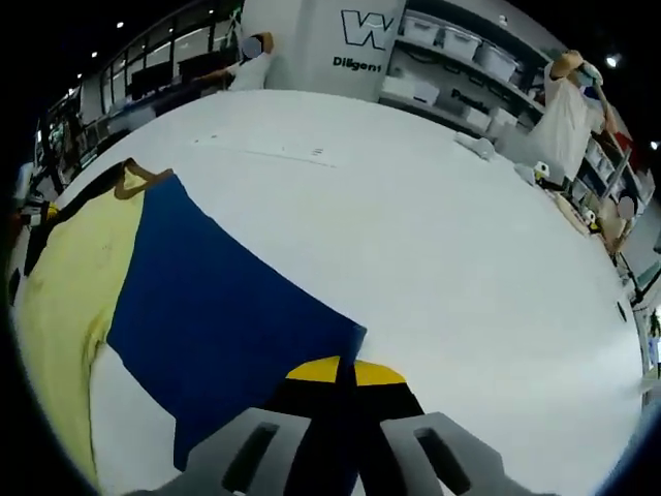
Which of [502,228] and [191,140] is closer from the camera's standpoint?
[502,228]

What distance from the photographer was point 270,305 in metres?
0.133

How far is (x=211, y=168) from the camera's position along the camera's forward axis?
8.98 inches

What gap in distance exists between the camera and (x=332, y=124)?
0.383 meters

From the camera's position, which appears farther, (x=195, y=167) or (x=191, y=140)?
(x=191, y=140)

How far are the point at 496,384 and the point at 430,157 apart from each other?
0.381m

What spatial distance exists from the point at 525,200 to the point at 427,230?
399 millimetres

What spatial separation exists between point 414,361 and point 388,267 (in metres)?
0.077

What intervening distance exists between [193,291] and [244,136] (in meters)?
0.294

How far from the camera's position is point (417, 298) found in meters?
0.158

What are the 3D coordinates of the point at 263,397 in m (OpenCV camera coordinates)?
(-0.043, 0.076, 0.096)

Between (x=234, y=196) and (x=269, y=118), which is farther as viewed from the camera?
(x=269, y=118)

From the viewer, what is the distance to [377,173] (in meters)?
0.270

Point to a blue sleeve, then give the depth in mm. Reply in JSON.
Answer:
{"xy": [222, 310], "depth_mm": 123}

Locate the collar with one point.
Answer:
[138, 179]

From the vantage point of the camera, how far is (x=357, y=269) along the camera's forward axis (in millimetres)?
167

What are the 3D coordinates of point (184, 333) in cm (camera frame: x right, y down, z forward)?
(-10.0, 4.8, 10.6)

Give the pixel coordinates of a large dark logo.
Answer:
(367, 26)

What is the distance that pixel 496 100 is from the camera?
1.482m

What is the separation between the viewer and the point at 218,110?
430 mm
